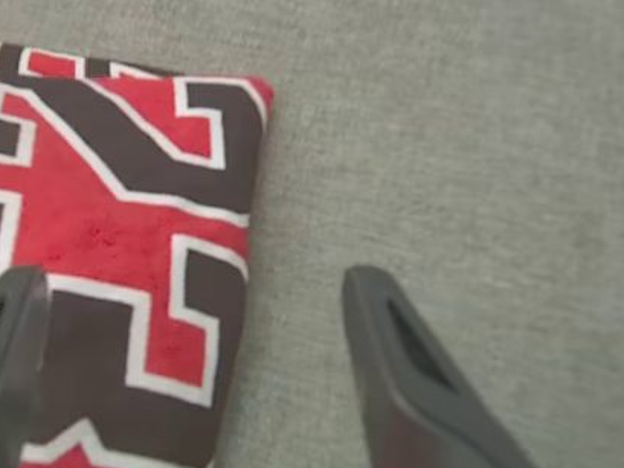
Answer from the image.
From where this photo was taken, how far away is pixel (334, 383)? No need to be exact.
0.15 meters or so.
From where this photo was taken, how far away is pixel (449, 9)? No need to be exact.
0.19 meters or so.
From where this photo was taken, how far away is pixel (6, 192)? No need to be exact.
0.13 meters or so.
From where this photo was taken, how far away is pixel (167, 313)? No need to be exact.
0.13 meters or so.
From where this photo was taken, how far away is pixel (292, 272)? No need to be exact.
0.16 meters or so.
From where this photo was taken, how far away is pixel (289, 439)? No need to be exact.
0.15 meters or so.
